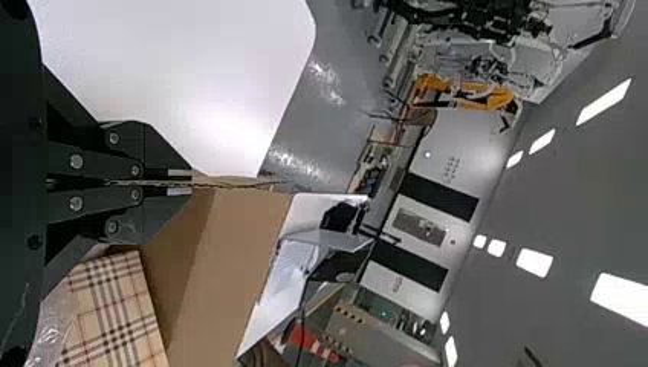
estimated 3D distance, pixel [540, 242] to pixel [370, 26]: 12.1 ft.
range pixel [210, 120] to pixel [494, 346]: 17.7 ft.
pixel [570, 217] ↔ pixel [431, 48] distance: 8.9 ft.
